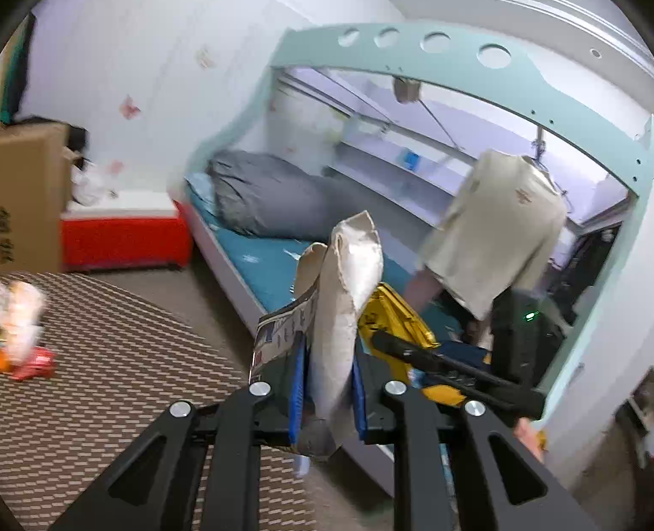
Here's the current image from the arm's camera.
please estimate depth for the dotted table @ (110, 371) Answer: Close to 0.196 meters.
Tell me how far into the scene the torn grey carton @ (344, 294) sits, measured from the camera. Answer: About 0.094 meters.
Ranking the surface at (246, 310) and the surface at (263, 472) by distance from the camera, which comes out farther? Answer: The surface at (246, 310) is further away.
